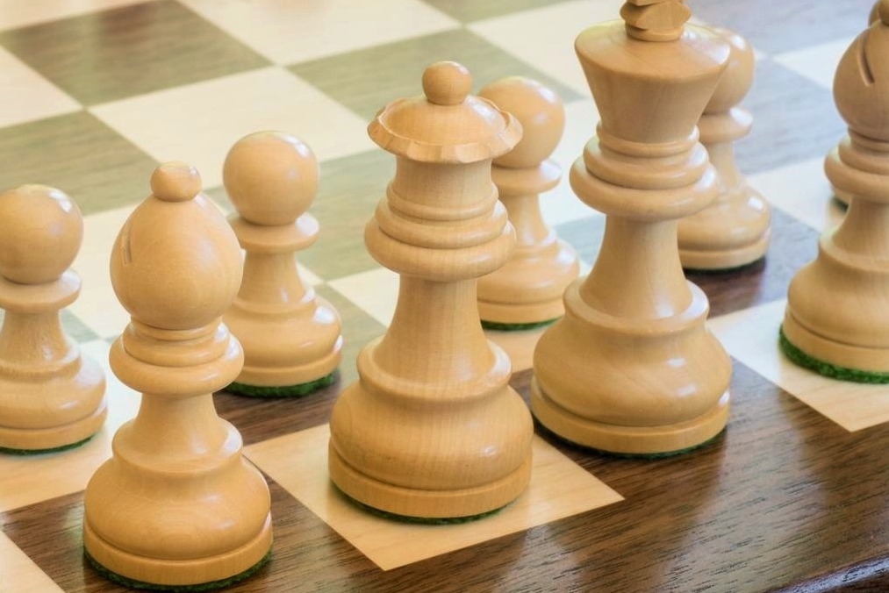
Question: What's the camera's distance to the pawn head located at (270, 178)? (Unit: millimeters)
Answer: 485

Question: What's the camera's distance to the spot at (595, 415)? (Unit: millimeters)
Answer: 479

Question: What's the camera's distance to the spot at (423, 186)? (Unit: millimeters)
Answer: 440

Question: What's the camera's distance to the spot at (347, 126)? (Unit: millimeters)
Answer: 629

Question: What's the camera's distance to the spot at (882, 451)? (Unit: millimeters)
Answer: 480

